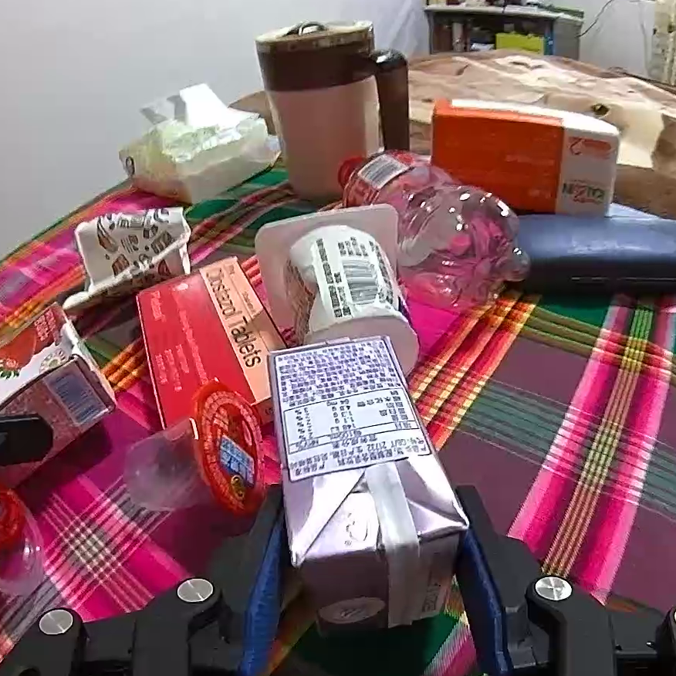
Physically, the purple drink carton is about 78 mm in length.
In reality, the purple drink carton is 34 mm wide.
